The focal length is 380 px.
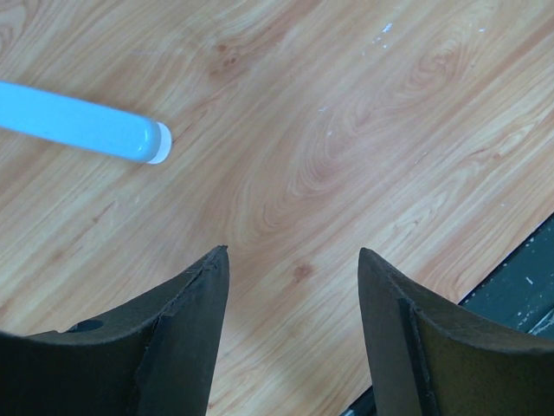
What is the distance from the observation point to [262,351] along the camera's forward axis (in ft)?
0.979

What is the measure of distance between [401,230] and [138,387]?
0.267 m

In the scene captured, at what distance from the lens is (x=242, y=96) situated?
0.908 ft

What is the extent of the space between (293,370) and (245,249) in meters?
0.109

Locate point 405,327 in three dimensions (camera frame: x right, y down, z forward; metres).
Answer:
(0.030, 0.027, 0.084)

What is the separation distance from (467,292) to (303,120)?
20.1cm

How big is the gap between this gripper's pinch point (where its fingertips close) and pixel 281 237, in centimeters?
14.1

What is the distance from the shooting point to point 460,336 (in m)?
0.065

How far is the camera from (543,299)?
31.4cm

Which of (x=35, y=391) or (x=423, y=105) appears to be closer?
(x=35, y=391)

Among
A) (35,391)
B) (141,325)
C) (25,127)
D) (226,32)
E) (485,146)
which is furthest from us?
(485,146)

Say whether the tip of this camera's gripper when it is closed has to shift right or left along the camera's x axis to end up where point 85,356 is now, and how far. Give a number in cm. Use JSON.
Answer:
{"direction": "left", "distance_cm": 3.0}

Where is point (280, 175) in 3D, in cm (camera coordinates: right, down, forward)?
(0.3, -2.5, 28.5)

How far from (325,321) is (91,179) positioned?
0.207m

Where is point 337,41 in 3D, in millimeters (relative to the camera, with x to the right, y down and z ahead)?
(45, -125, 279)

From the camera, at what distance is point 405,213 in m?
0.298

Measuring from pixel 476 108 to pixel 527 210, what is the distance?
0.099m

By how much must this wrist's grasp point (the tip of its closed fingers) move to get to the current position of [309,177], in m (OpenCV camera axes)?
(0.019, -0.042, 0.139)

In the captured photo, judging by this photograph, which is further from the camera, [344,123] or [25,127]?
[344,123]

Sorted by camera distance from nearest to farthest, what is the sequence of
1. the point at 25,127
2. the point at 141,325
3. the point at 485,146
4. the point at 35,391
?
the point at 35,391 < the point at 141,325 < the point at 25,127 < the point at 485,146

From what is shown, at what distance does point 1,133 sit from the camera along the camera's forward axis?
0.265 m

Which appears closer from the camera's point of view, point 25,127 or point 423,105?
point 25,127

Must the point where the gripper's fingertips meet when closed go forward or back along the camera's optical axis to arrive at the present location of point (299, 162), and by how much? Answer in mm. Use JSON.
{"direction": "forward", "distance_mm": 137}

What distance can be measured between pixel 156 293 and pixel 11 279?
24.0 cm

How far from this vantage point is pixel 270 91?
10.96 inches

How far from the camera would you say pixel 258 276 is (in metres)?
0.292

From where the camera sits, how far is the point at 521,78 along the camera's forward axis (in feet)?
0.968
